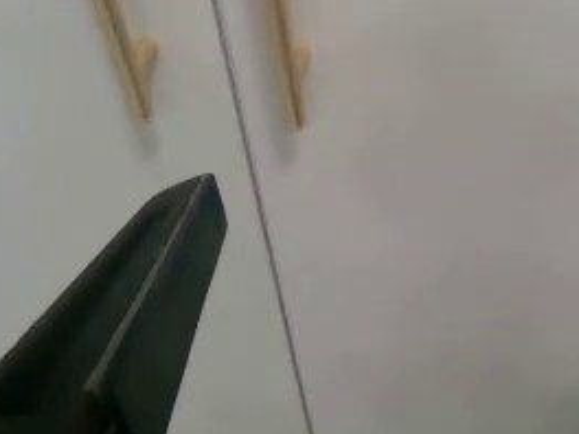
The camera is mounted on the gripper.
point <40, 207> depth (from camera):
46.9 cm
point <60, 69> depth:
39.0 cm
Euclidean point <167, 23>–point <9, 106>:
11.5 cm
